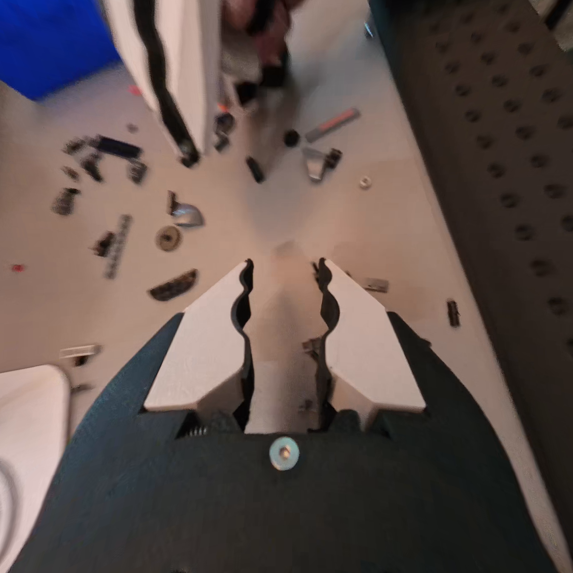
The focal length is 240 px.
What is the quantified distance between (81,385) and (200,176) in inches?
8.34

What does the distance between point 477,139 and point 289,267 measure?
0.152 m

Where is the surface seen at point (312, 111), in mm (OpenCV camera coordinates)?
(23, -158, 217)

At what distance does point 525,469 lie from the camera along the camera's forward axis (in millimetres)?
132

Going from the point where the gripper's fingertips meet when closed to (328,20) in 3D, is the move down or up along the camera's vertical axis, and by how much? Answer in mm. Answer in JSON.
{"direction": "up", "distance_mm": 244}

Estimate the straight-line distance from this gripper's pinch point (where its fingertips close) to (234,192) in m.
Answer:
0.105

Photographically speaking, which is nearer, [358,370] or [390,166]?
[358,370]

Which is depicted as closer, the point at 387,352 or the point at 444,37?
the point at 387,352

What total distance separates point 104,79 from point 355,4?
0.294 m

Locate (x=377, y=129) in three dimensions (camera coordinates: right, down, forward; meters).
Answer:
(0.075, -0.129, 0.198)

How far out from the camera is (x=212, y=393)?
6.4 centimetres

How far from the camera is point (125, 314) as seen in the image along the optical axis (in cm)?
21.4

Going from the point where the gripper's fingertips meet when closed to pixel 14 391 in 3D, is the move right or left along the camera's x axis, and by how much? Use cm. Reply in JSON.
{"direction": "left", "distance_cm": 24.6}

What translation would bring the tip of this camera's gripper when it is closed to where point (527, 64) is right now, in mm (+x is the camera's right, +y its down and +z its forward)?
(162, -134, 10)

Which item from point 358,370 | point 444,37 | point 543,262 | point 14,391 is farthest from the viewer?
point 14,391

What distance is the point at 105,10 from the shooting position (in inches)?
4.98

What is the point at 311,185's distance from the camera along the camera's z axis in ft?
0.658

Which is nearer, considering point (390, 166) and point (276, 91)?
point (390, 166)

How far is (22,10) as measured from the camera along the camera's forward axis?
0.233 meters

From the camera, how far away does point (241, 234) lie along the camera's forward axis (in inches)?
8.09

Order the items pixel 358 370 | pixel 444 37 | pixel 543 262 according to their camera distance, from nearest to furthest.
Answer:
1. pixel 358 370
2. pixel 543 262
3. pixel 444 37

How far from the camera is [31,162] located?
0.290 meters

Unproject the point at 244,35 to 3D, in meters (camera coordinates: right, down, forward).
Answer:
(-0.023, -0.139, 0.133)

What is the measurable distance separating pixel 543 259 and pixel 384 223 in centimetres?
9.0

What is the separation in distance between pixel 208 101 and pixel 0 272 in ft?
1.046

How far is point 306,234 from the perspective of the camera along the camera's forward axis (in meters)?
0.192

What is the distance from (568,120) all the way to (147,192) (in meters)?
0.325
